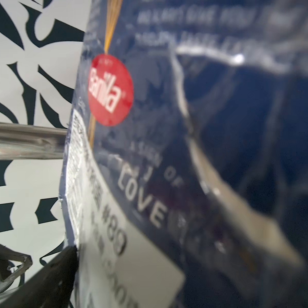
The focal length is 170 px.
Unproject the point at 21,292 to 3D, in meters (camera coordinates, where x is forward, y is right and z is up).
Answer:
(0.066, -0.048, -0.047)

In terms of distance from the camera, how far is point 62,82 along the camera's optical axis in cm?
48.1

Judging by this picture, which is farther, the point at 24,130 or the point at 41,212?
the point at 41,212

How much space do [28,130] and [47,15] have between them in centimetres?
40.8

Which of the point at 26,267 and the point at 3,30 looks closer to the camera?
the point at 26,267

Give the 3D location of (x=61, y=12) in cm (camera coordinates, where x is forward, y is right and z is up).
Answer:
(41.8, -21.3, 30.7)

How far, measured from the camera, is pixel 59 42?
1.444 feet

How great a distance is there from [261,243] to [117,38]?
0.080 meters

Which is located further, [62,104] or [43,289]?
[62,104]

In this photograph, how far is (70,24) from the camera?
436 mm

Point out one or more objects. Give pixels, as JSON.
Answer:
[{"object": "wide blue Barilla pack", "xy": [219, 133]}]

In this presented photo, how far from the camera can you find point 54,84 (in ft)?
1.551

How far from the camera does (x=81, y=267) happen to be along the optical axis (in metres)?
0.087

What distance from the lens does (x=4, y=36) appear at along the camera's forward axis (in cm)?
38.7

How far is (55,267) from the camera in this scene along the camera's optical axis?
0.079 meters

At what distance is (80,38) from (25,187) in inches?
16.95

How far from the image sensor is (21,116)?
0.465 metres

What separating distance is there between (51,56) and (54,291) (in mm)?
506
